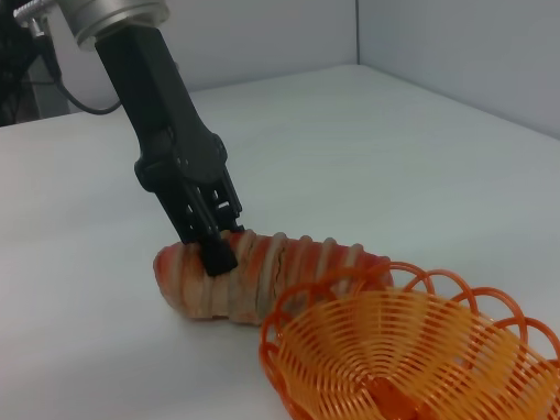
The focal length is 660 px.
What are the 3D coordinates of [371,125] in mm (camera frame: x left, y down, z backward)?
(-101, -93, -733)

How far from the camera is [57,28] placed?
0.843 m

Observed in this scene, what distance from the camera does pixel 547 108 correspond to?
25.64 inches

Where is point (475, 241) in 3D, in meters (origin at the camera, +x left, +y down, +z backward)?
(-0.142, 0.023, -0.477)

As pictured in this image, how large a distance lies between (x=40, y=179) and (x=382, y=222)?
0.348 metres

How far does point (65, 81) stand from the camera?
86.8cm

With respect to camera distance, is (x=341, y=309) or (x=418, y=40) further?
(x=418, y=40)

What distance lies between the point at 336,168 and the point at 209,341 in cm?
27.6

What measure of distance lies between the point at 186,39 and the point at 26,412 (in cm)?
63.4

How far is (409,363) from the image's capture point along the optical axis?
0.344m

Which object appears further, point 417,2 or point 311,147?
point 417,2

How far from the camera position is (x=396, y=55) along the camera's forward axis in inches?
34.85

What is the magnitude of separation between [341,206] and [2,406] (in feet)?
0.966

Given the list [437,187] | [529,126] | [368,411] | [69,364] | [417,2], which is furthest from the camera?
[417,2]

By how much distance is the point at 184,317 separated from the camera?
0.421 m

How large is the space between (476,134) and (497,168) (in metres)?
0.091

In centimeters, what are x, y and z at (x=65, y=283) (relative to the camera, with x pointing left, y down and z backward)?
(15.0, 5.1, -47.5)

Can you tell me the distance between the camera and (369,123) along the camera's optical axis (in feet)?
2.419

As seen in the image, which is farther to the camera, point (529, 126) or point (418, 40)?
point (418, 40)

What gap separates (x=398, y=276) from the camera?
0.438 m

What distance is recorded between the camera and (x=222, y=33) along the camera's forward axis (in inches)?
35.74

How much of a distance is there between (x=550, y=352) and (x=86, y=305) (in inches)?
11.38

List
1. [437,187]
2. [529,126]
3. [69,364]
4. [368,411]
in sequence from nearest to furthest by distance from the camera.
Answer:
[368,411] → [69,364] → [437,187] → [529,126]
